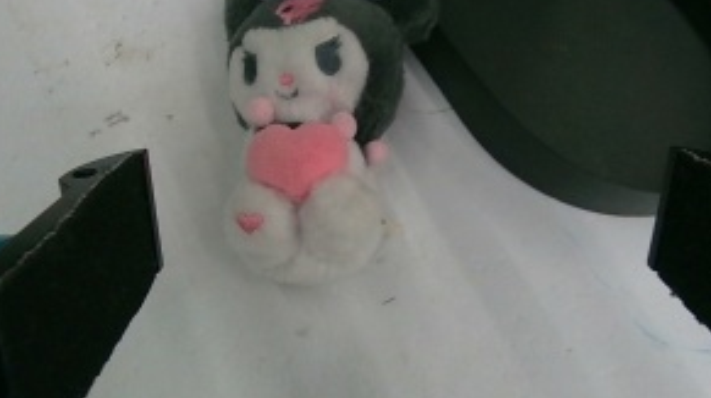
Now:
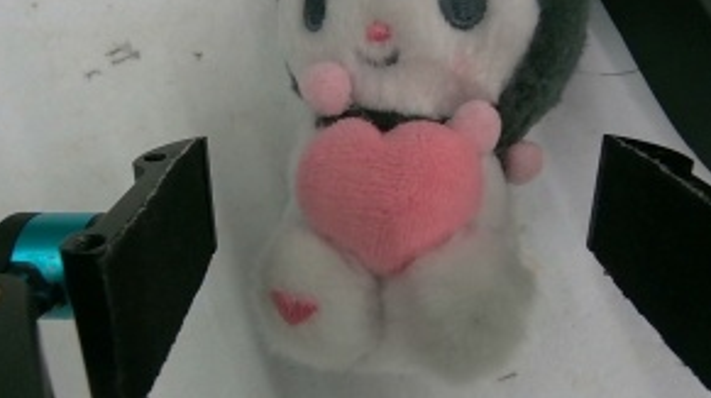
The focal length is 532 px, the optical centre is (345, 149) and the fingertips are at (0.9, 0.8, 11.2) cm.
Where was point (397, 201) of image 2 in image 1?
[301, 156]
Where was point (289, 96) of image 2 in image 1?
[233, 137]
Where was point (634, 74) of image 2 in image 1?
[449, 111]
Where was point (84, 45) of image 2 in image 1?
[88, 114]
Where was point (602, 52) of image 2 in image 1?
[426, 97]
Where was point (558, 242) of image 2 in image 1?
[412, 214]
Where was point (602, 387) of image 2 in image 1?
[449, 299]
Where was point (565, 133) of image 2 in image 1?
[411, 148]
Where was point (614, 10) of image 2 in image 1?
[435, 74]
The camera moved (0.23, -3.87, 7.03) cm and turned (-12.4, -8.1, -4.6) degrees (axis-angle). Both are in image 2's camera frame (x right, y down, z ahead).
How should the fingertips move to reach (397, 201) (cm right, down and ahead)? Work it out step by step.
Match in image 1: (301, 156)
Lens distortion: small
Corrected for the turn = (301, 156) rotated by (12.4, 8.1, 4.6) degrees = (381, 39)
Disparity in y = 39 - 201 = -162 px
Pixels from centre = 39 - 149 = -110 px
Depth = (focal length * move down - pixels from centre * move ahead) / disparity = (532 * (-3.87) - (-110) * 7.03) / (-162) = (-2058.84 - (-773.3)) / (-162) = -1285.54 / (-162) = 7.9 cm
Right of the camera = (x - centre x) * depth / focal length = (397 - 345) * 7.9 / 532 = 0.8 cm
Down from the camera = (y - centre y) * depth / focal length = (201 - 149) * 7.9 / 532 = 0.8 cm
Offset = (right, down, depth) - fingertips = (0.8, 0.8, 7.9) - (0.9, 0.8, 11.2) = (-0.1, 0.0, -3.3) cm
Would closing now pinch that exact spot? maybe
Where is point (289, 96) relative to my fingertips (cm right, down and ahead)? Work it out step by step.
Match in image 1: (233, 137)
Lens distortion: small
Corrected for the turn = (233, 137) rotated by (12.4, 8.1, 4.6) degrees = (314, 15)
Disparity in y = 15 - 96 = -81 px
Pixels from centre = 15 - 149 = -134 px
Depth = (focal length * move down - pixels from centre * move ahead) / disparity = (532 * (-3.87) - (-134) * 7.03) / (-81) = (-2058.84 - (-942.02)) / (-81) = -1116.82 / (-81) = 13.8 cm
Right of the camera = (x - centre x) * depth / focal length = (289 - 345) * 13.8 / 532 = -1.5 cm
Down from the camera = (y - centre y) * depth / focal length = (96 - 149) * 13.8 / 532 = -1.4 cm
Offset = (right, down, depth) - fingertips = (-1.5, -1.4, 13.8) - (0.9, 0.8, 11.2) = (-2.4, -2.2, 2.6) cm
Would closing now pinch that exact spot? no
